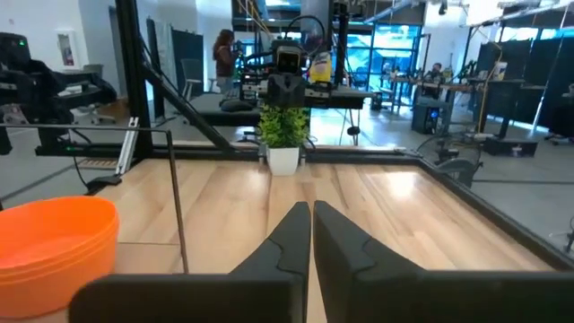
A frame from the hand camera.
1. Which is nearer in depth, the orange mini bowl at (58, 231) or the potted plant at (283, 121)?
the orange mini bowl
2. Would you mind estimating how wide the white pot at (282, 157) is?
7.2 cm
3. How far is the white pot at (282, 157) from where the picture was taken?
68.0 cm
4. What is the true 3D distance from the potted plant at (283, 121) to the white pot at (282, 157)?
8.4 cm
